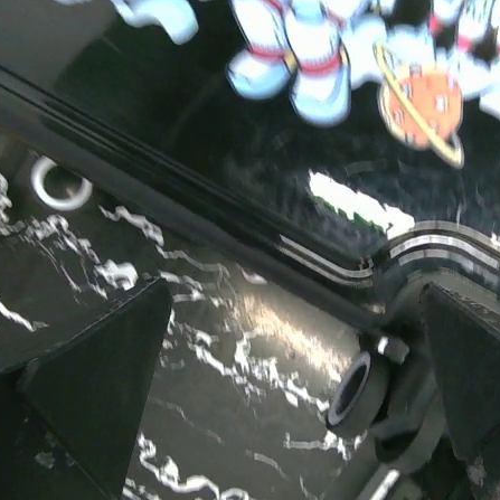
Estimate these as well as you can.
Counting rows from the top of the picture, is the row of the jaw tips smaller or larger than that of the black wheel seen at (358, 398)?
Smaller.
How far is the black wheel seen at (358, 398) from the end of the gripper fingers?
~10.7 cm.
